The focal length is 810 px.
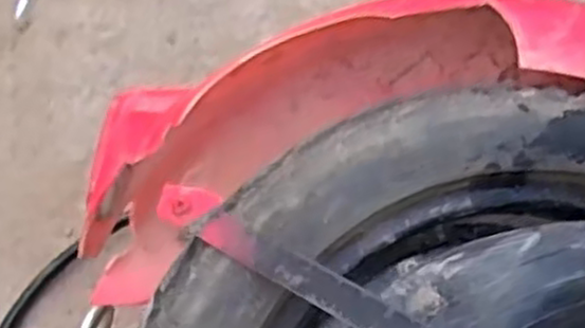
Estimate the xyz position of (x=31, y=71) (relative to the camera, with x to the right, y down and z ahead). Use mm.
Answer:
(-215, -76, 660)

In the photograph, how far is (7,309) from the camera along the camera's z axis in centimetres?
56.3

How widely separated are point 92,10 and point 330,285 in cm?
44.7

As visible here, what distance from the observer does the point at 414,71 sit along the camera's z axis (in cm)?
47.5

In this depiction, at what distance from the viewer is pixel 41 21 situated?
27.03 inches

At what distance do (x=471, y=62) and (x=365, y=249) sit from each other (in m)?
0.168

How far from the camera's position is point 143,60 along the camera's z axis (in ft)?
2.197

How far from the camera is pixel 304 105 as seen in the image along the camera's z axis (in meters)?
0.477

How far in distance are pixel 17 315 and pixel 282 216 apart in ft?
0.983

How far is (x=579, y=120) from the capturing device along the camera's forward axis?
37.0cm

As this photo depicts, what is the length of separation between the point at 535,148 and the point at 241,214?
134 millimetres

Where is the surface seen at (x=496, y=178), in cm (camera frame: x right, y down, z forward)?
(9.0, 0.7, 36.2)

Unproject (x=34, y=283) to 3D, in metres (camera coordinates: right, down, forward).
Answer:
(-0.186, 0.086, 0.570)

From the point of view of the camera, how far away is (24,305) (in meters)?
0.563

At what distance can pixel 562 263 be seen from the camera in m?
0.327

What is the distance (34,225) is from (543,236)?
15.27 inches

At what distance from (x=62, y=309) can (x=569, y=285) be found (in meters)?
0.369

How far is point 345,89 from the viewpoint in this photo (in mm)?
477
